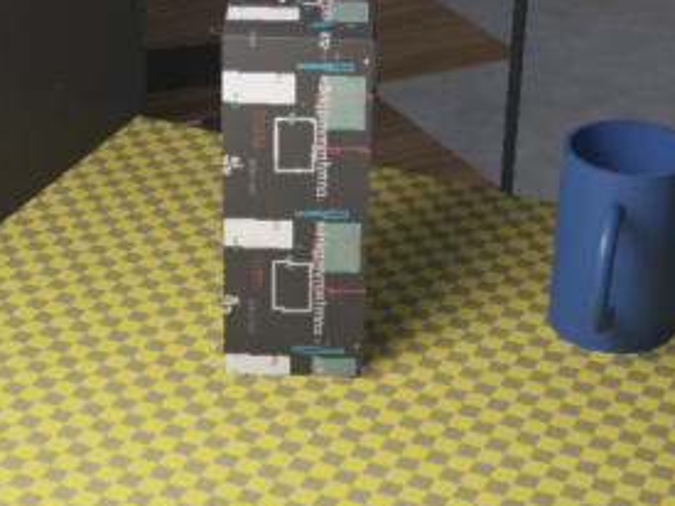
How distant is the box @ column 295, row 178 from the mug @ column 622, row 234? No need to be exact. The Euclidean distance from the mug @ column 622, row 234 to the box @ column 295, row 178 measures 18 cm.
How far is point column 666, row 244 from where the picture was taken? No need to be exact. Measured from the camera, point column 666, row 244 is 100 cm away.
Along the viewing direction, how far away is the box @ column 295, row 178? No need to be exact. The camera's distance to the box @ column 295, row 178 comes out to 95 cm.
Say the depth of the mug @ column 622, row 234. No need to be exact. The picture puts the mug @ column 622, row 234 at a depth of 99 cm.
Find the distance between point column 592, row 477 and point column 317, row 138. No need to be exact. distance from point column 592, row 477 to point column 317, row 138 is roughly 21 cm
